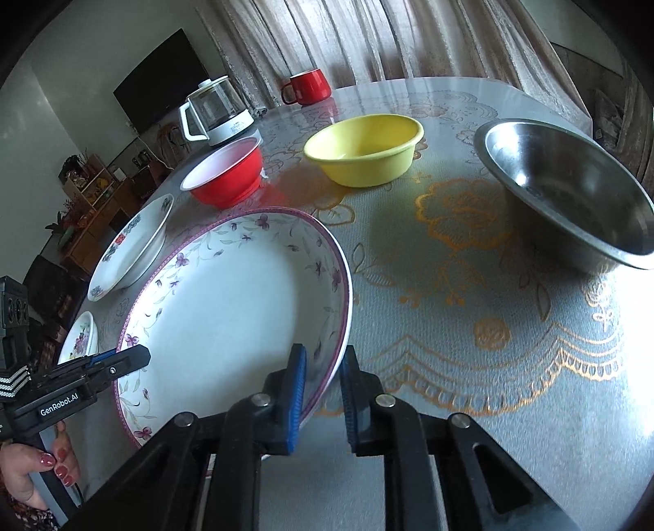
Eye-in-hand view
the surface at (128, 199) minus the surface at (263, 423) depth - 2.089 m
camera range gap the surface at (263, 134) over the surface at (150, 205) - 0.108 m
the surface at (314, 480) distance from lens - 0.099 m
